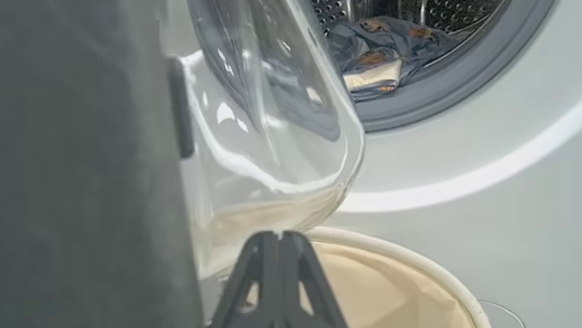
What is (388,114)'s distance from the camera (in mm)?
491

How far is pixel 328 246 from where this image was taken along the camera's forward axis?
55.5cm

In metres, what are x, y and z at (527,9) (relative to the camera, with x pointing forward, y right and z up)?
(0.405, 0.180, 0.118)

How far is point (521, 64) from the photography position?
0.434m

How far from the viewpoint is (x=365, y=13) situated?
0.794 metres

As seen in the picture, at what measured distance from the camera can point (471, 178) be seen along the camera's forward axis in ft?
1.625

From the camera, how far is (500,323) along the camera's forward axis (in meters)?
0.572

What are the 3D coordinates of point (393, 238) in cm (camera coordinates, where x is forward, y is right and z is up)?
(54.7, 10.7, -7.9)

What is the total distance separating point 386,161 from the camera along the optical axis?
0.521m

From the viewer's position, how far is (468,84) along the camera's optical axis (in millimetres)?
450

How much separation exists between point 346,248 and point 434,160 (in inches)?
5.13

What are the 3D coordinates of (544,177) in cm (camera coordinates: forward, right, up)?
(46.1, 22.2, -1.2)

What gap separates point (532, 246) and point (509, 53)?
19.5 centimetres

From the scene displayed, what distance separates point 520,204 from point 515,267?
0.080 meters

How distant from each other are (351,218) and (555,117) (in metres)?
0.212

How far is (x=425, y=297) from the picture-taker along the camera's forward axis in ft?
1.720
